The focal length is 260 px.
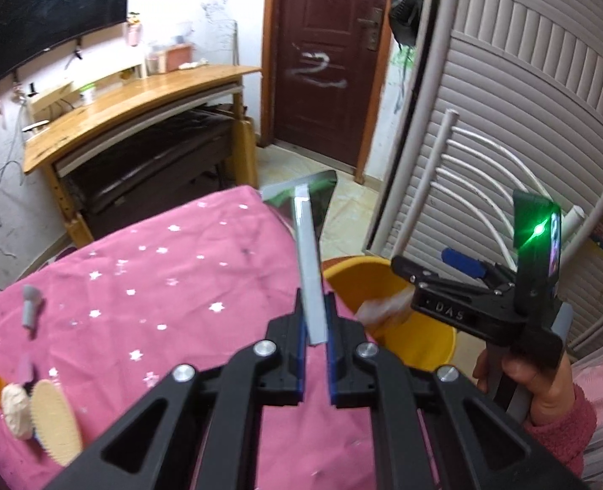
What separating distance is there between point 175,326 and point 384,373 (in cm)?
19.3

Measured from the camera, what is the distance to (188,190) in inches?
59.16

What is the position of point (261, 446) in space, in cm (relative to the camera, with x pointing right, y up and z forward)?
(-3.0, -14.3, 14.2)

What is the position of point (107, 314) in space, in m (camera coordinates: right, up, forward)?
(-0.191, -0.069, 0.197)

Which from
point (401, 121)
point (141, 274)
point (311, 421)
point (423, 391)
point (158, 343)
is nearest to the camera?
point (423, 391)

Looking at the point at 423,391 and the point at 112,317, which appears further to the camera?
the point at 112,317

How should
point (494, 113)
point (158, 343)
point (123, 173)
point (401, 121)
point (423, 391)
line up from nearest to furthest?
point (423, 391), point (158, 343), point (494, 113), point (401, 121), point (123, 173)

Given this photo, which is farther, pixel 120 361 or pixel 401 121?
pixel 401 121

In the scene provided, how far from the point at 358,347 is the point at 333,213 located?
1416mm

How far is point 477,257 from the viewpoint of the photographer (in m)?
0.822

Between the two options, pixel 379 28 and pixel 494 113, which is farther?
pixel 379 28

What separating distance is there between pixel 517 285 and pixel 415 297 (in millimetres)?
74

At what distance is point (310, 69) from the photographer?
142.1 centimetres

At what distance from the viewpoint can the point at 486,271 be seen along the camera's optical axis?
0.209m

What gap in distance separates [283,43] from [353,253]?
1.474 metres

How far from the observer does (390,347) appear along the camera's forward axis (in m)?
0.494

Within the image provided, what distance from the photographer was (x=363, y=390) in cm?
6.6

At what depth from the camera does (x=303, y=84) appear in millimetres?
1518

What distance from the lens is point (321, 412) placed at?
163 millimetres

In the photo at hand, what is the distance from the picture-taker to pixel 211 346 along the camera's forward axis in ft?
0.635

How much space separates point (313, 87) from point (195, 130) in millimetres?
871

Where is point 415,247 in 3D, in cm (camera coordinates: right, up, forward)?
(46.2, -1.2, 98.8)

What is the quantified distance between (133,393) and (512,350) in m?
0.284
